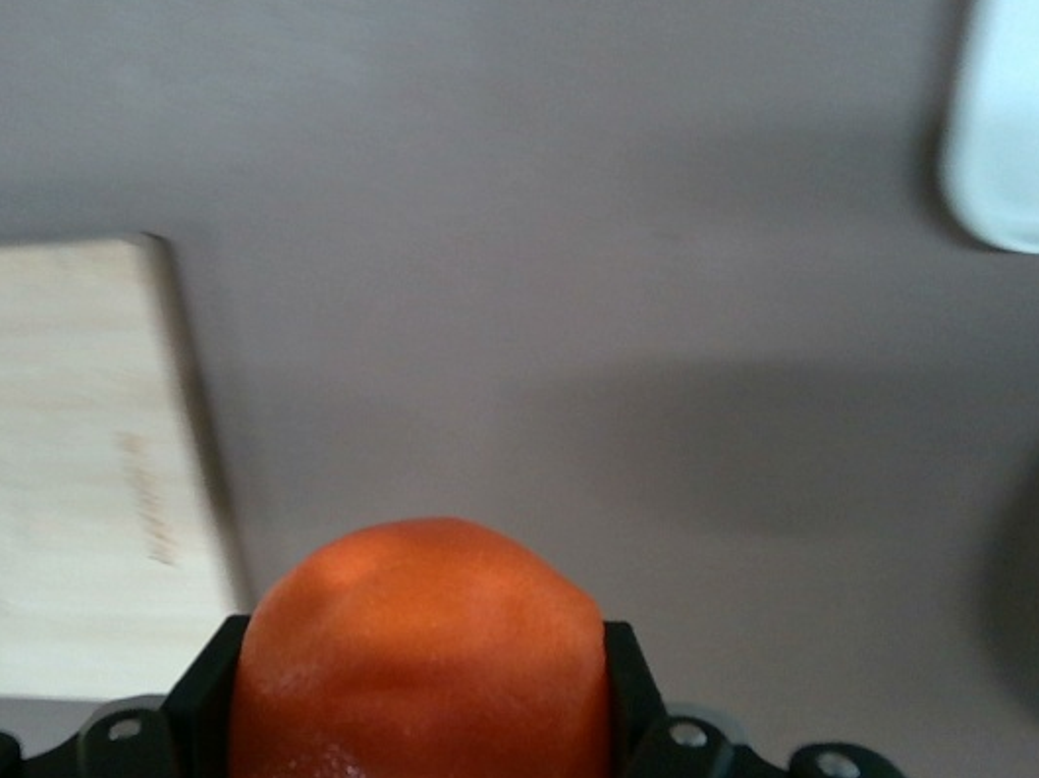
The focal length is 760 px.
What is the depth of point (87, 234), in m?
0.318
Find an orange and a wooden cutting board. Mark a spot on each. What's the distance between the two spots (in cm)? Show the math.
Orange: at (423, 684), depth ≈ 11.4 cm
Wooden cutting board: at (34, 547), depth ≈ 36.8 cm
Gap across the image ≈ 21.0 cm
Depth gap = 36.8 − 11.4 = 25.4 cm
Straight-line distance = √(gap across the image² + depth gap²) = √(21.0² + 25.4²) = 33.0 cm
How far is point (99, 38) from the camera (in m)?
0.288
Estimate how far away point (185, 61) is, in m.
0.287
